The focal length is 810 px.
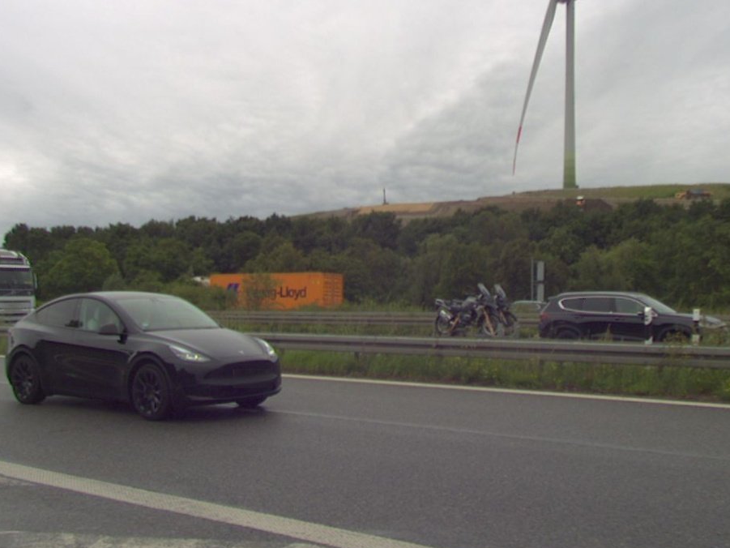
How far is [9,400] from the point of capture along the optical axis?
11.7m

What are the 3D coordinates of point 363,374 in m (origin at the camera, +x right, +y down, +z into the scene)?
(-0.03, 1.82, 15.11)

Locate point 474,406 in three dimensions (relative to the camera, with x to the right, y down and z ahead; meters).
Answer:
(1.47, 1.72, 10.80)

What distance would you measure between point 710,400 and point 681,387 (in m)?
0.85

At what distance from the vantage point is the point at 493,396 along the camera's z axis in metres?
11.8

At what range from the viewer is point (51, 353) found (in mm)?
11453

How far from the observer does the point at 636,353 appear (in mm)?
12596

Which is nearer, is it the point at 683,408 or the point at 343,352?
the point at 683,408

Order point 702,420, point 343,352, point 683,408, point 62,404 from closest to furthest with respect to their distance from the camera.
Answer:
point 702,420, point 683,408, point 62,404, point 343,352

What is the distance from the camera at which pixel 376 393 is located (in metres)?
12.2

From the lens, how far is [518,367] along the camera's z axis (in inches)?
538

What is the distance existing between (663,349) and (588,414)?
3118mm

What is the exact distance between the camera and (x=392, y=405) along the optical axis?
10885 millimetres

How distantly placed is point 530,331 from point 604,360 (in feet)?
7.59

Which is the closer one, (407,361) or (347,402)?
(347,402)

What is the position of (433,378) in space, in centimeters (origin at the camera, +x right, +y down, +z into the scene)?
(121, 180, 1417)

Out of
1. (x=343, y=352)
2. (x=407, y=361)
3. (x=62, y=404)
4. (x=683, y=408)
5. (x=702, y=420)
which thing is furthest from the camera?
(x=343, y=352)

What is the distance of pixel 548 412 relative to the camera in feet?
33.2

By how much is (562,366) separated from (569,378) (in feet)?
1.25

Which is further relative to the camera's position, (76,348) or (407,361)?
(407,361)

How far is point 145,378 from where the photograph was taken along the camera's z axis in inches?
455

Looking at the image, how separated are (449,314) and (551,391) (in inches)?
487

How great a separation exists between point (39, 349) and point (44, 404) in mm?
800
